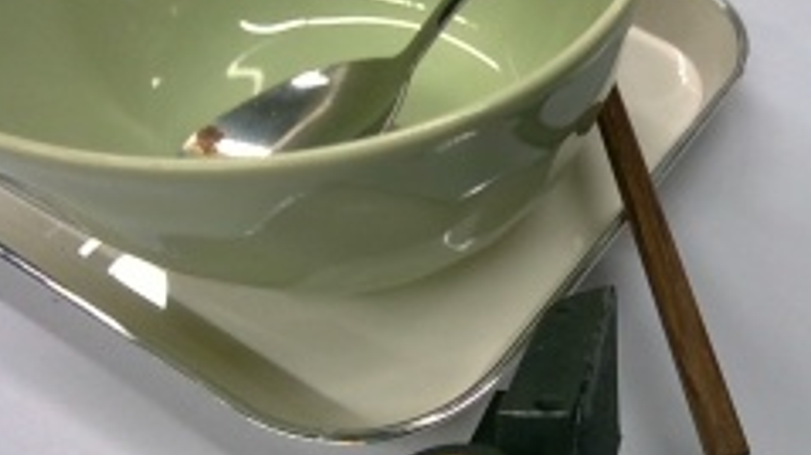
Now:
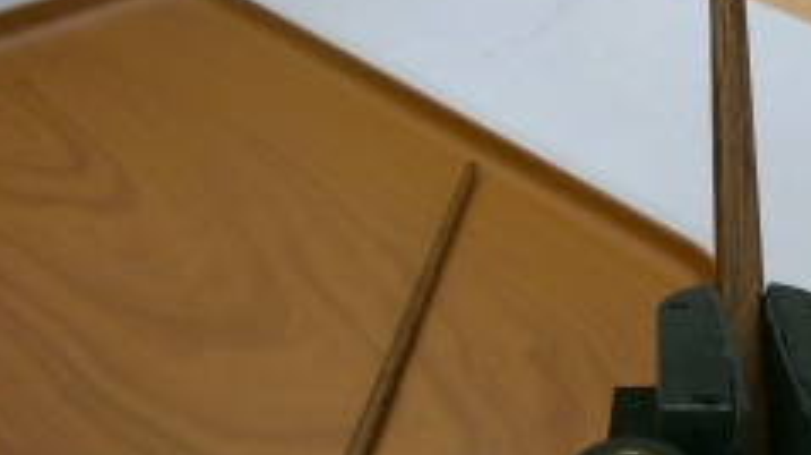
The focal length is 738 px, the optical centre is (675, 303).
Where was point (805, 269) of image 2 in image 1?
out of view
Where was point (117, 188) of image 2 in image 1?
out of view
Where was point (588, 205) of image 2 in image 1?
out of view
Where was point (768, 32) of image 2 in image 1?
out of view
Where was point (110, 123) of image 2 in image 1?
out of view
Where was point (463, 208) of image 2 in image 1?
out of view
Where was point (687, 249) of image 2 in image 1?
out of view
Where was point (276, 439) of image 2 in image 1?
out of view
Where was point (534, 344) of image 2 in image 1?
out of view
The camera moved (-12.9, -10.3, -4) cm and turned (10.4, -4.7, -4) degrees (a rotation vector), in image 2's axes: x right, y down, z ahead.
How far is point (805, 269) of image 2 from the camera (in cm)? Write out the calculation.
Same point in image 1: out of view, so can't triangulate
Estimated depth ≈ 31.6 cm
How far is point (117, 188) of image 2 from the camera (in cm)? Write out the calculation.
Same point in image 1: out of view, so can't triangulate
Estimated depth ≈ 29.8 cm
